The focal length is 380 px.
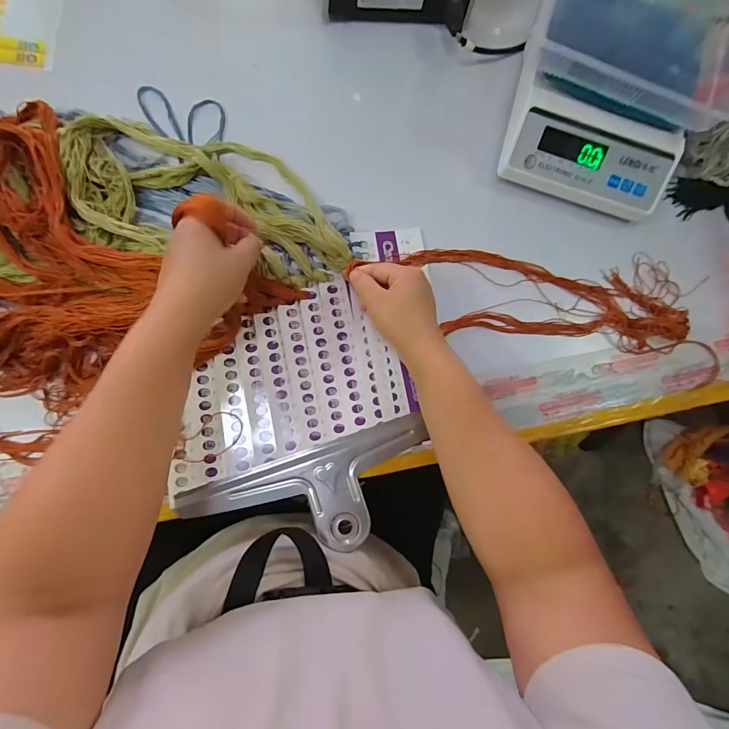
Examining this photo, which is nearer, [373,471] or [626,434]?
[373,471]

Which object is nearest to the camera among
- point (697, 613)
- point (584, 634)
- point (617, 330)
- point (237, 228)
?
point (584, 634)

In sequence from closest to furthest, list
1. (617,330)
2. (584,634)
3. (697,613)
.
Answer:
(584,634), (617,330), (697,613)

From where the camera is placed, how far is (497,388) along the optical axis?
42.9 centimetres

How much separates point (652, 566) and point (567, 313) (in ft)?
3.21

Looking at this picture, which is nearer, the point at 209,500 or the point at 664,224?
the point at 209,500

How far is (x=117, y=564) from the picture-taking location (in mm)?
260

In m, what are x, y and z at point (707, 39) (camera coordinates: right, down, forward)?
(0.392, -0.373, 0.436)

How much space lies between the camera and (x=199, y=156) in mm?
413

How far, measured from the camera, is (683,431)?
3.350 ft

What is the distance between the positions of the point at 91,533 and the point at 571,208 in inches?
22.50

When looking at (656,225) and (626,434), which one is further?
(626,434)

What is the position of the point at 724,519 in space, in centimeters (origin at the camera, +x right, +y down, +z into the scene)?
(96.7, 41.5, 102.1)

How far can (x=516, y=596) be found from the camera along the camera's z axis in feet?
0.96

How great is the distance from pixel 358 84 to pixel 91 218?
0.34 meters

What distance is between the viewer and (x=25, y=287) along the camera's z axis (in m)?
0.38

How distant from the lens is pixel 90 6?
448 mm

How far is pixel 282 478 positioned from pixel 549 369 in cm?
31.9

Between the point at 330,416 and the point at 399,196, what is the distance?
288 millimetres

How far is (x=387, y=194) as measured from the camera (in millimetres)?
478

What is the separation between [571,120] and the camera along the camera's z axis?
42.6 cm

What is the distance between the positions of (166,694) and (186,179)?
1.475 ft

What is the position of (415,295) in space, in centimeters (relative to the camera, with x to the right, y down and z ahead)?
(4.8, -6.5, 35.8)
